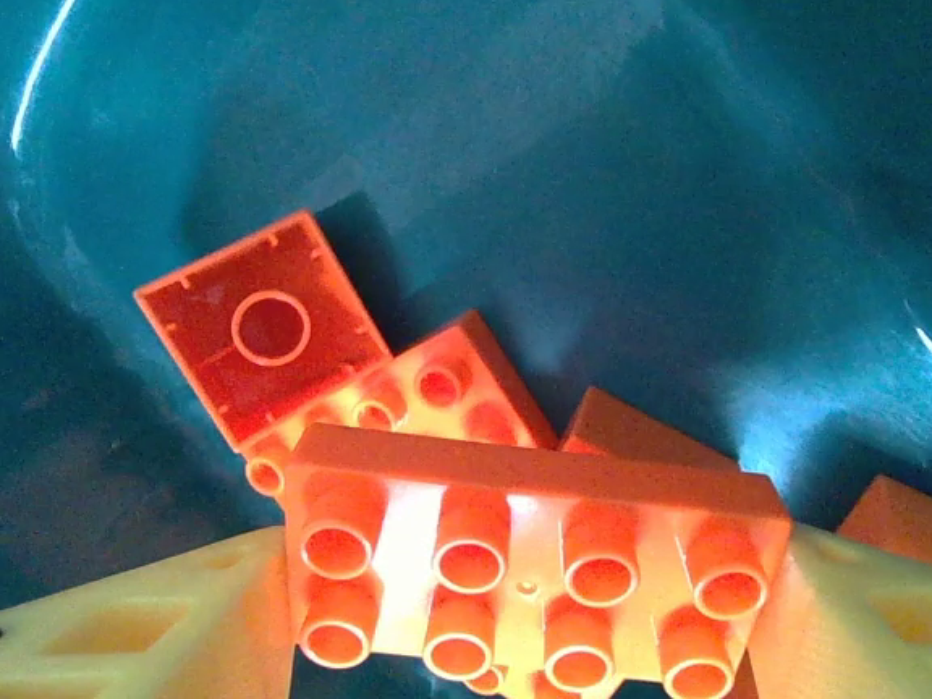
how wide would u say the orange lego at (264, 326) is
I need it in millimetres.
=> 33
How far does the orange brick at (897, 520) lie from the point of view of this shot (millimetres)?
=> 102
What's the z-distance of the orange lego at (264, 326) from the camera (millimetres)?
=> 115
